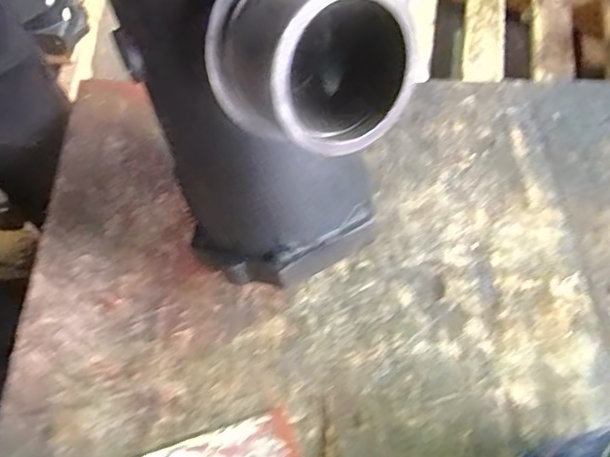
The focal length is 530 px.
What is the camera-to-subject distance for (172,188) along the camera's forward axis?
1.989 ft

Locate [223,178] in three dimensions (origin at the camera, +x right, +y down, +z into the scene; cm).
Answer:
(-6.3, -3.9, 41.6)

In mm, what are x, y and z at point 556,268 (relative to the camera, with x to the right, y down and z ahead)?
(267, 43, 558)

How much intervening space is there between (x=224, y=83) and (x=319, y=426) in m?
0.32

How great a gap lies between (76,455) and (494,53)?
1.21 meters

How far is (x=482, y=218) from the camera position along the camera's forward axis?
589 mm

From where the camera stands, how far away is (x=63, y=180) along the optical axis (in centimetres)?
60.5

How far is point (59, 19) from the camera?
118.6 cm

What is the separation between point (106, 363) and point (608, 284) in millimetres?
513

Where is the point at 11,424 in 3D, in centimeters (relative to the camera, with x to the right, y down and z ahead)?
(-26.5, 17.7, 48.4)

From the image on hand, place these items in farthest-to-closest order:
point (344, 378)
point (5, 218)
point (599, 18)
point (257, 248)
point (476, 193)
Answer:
1. point (599, 18)
2. point (5, 218)
3. point (476, 193)
4. point (344, 378)
5. point (257, 248)

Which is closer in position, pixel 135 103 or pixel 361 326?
pixel 361 326

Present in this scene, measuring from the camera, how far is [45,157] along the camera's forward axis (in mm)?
688

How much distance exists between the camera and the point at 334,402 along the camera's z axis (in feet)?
1.62

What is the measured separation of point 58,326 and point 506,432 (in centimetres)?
43.9

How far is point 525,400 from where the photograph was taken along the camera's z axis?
1.632ft

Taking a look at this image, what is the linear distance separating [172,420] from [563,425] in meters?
0.36

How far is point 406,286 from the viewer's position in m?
0.55

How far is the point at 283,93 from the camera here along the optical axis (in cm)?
28.0

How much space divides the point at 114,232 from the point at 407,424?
36.0cm

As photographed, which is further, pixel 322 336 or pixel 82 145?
pixel 82 145

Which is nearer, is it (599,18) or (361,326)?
(361,326)

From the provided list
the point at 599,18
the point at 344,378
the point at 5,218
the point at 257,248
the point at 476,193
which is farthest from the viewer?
the point at 599,18
